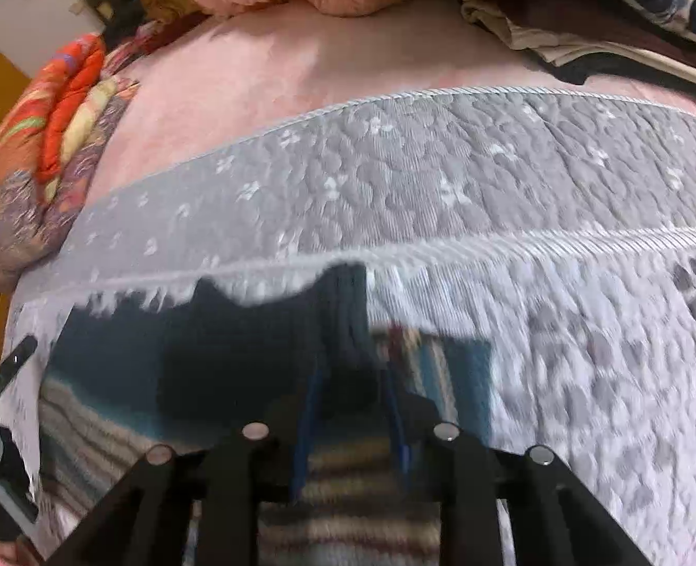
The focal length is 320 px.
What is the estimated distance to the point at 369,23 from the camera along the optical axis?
31.8 centimetres

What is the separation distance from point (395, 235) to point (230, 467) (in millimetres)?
169

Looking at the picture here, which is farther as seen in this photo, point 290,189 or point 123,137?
point 123,137

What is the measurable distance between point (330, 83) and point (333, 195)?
154mm

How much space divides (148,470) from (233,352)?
0.13 metres

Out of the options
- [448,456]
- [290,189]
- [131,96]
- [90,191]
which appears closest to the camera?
[448,456]

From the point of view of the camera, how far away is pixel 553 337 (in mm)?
151

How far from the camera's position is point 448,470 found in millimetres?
63

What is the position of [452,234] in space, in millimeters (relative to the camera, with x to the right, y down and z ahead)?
(64, -31, 189)

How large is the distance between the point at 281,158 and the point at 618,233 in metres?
0.27

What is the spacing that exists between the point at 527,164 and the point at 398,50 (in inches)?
8.06

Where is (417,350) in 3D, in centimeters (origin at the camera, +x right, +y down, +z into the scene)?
(3.2, 3.1, 14.5)

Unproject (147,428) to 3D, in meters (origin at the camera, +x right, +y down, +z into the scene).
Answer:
(-0.147, 0.104, 0.183)

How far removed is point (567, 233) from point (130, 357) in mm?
334

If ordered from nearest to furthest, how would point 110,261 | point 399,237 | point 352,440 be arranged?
point 352,440 → point 399,237 → point 110,261

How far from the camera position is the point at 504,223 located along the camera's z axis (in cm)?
18.1

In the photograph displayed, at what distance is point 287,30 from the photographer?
383mm

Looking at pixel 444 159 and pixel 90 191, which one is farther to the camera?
pixel 90 191

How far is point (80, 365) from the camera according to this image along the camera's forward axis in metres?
0.24

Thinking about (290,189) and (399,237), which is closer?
(399,237)

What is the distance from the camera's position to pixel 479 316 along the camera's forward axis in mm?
169

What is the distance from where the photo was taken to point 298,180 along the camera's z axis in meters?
0.25

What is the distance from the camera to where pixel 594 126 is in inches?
7.07
